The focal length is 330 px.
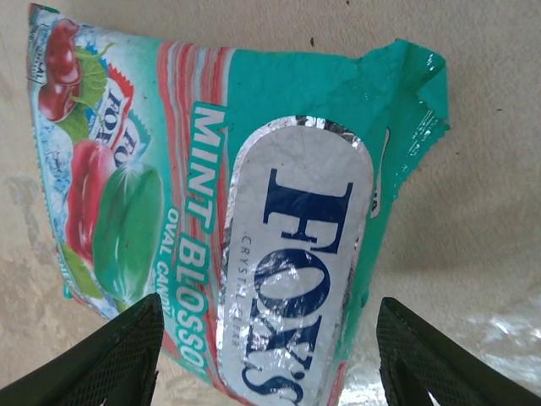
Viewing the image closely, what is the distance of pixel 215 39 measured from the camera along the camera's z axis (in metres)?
0.115

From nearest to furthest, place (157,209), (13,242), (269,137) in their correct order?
(269,137), (157,209), (13,242)

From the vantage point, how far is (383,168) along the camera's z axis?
78 millimetres

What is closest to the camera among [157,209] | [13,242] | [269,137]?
[269,137]

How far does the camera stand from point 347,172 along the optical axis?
0.073 meters

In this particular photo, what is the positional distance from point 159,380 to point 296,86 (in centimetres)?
17.1

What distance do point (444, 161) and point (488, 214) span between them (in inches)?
0.72

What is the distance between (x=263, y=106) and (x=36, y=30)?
10.2 centimetres

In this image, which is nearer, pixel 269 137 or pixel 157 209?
pixel 269 137

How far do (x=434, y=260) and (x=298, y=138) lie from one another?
5.9cm

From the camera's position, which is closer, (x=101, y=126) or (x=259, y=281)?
(x=259, y=281)

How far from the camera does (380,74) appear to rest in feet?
0.226

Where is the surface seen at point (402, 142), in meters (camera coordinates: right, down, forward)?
(0.031, -0.014, 0.078)

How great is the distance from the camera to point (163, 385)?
0.174 metres

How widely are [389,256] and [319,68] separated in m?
0.063

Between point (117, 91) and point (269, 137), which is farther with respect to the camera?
point (117, 91)

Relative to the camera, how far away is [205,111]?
8.4 centimetres

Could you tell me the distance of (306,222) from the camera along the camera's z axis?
0.258ft

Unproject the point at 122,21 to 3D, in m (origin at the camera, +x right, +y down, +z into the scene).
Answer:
(-0.058, -0.071, 0.131)

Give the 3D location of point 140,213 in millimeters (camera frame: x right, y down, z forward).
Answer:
(-40, 4, 104)

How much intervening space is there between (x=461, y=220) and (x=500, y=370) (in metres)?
0.047

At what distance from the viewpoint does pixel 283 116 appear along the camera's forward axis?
74 millimetres

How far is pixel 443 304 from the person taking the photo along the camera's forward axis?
0.101 metres
